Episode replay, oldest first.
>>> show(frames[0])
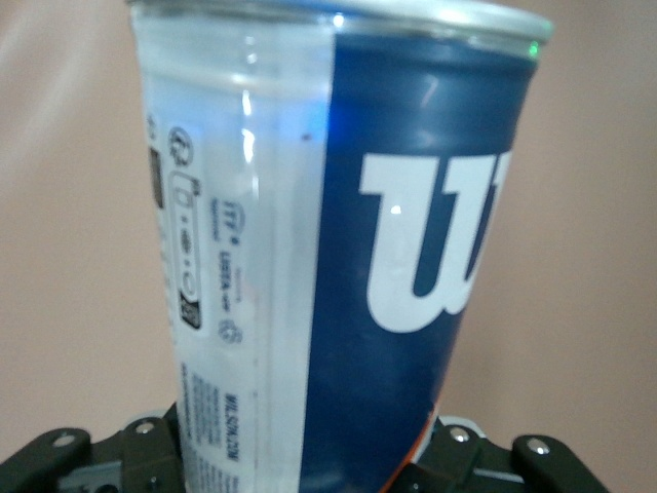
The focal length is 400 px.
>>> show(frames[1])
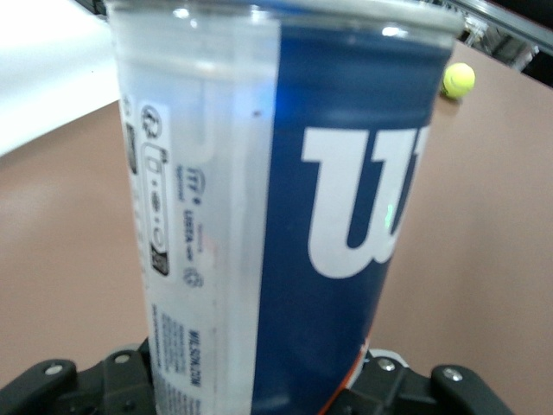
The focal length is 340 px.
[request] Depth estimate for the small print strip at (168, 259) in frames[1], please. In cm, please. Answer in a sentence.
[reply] It's roughly 7.1 centimetres from the lens.
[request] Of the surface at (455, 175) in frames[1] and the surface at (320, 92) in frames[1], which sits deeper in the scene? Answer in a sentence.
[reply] The surface at (455, 175) in frames[1] is further.
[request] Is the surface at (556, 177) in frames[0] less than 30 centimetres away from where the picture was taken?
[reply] Nope
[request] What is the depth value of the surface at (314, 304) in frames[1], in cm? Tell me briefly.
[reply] Somewhere near 7.4 centimetres.
